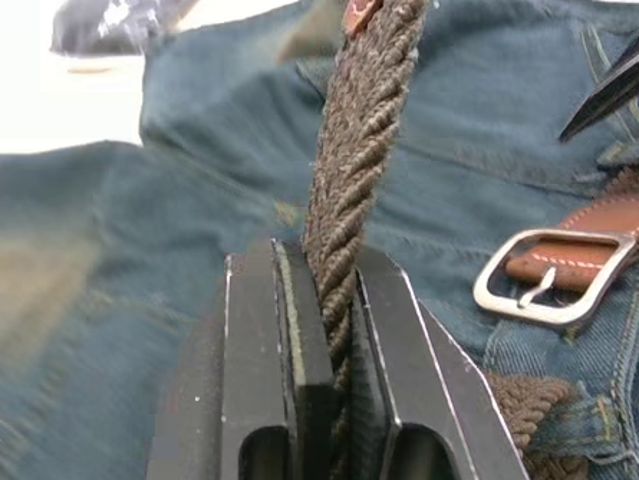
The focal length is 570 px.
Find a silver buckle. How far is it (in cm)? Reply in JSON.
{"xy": [523, 306], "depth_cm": 19.5}
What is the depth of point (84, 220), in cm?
34.6
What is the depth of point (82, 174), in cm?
36.9
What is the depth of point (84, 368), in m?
0.259
